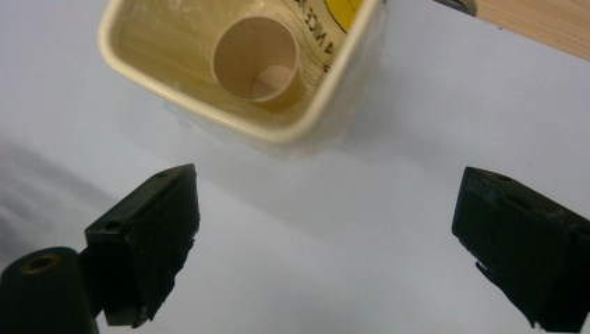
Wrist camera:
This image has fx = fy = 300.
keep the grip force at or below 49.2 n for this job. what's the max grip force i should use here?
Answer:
the grip force limit is 49.2 n.
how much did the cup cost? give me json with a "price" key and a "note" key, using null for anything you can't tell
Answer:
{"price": null, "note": "can't tell the price from a photo"}
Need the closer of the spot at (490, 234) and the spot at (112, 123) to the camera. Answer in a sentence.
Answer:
Between the spot at (490, 234) and the spot at (112, 123), the one that comes first in depth is the spot at (490, 234).
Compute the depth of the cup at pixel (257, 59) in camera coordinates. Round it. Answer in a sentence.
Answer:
The estimated depth of the cup at pixel (257, 59) from the camera is 30 cm.
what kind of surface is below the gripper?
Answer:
a plain, pale white surface
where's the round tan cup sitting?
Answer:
inside the cream-colored bin
